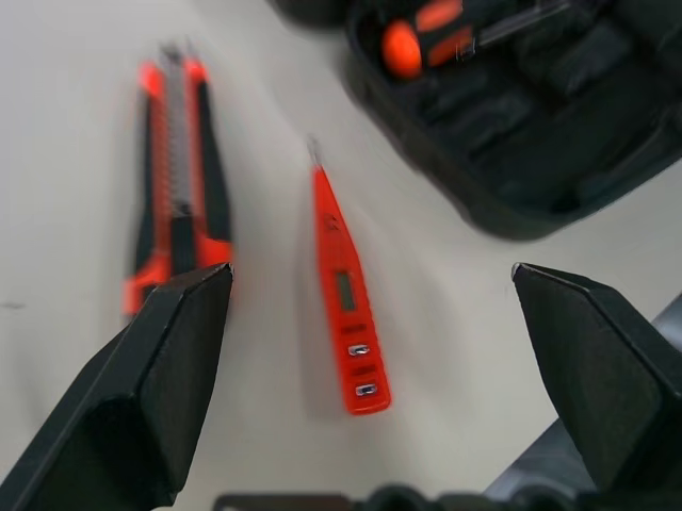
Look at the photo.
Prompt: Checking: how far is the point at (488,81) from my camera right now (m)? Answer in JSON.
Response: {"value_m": 0.207}

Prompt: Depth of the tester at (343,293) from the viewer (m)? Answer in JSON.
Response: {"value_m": 0.164}

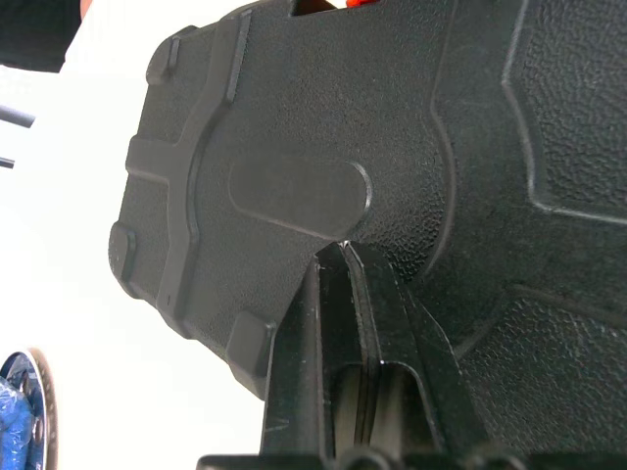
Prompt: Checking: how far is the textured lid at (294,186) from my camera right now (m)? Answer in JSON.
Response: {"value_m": 0.124}

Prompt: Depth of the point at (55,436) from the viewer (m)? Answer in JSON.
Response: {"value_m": 0.281}

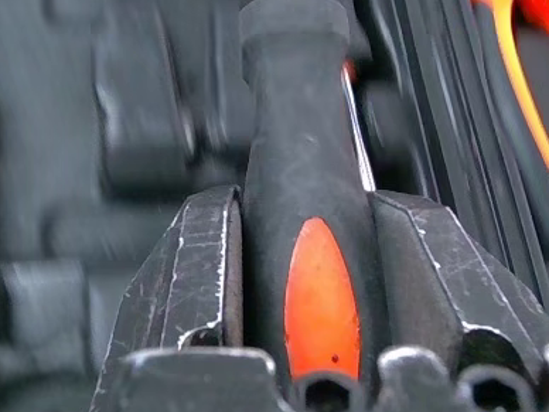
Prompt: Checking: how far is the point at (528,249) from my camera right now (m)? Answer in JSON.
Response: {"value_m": 0.134}

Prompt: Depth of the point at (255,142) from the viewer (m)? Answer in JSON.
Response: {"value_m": 0.099}

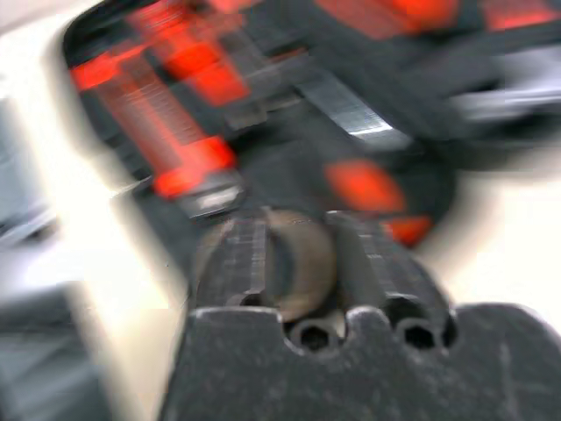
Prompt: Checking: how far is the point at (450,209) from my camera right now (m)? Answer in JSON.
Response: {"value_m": 0.148}

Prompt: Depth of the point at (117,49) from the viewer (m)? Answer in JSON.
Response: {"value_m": 0.222}

